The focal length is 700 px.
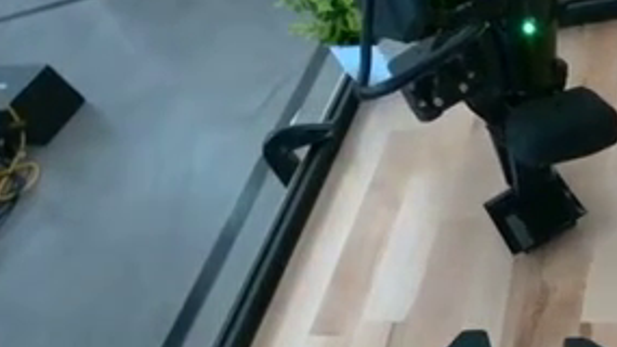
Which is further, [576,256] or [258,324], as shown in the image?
[258,324]

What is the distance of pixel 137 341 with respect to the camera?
7.142 ft

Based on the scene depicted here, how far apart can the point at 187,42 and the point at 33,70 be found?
668mm

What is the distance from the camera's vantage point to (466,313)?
49.1 cm

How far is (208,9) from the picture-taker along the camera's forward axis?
3.570 m

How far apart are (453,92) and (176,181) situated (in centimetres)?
232.0

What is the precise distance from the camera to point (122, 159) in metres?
3.010

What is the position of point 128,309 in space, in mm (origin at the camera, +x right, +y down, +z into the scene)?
(-541, 426, 2314)

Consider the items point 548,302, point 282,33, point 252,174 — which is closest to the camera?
point 548,302

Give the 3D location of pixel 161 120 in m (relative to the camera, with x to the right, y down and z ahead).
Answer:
(-0.570, -0.205, 3.067)

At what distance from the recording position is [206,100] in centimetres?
298.3

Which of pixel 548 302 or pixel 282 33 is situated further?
pixel 282 33

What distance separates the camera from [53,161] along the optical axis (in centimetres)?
330.2

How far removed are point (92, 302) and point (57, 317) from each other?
5.48 inches

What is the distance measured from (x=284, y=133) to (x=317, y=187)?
0.069 metres

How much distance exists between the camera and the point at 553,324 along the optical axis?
444mm

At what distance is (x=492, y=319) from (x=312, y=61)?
2.359 meters

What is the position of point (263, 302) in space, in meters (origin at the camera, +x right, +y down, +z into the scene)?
(-0.036, 0.109, 0.606)

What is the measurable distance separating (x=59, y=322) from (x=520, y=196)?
2245mm

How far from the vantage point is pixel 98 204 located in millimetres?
2864

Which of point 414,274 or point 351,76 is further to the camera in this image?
point 351,76

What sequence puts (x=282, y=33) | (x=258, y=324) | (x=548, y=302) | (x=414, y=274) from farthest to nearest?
1. (x=282, y=33)
2. (x=258, y=324)
3. (x=414, y=274)
4. (x=548, y=302)

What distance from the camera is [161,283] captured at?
2.315 metres
